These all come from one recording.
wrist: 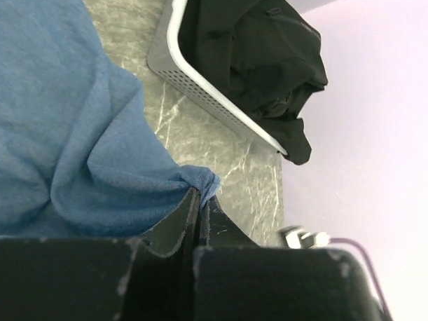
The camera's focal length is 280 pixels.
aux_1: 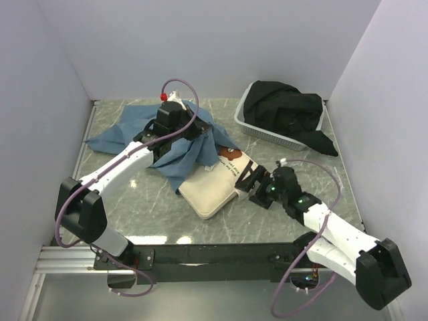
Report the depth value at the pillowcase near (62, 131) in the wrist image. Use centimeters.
22.3

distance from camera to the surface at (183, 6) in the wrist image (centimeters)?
32.4

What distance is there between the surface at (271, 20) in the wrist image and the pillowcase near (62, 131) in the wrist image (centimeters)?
32.2

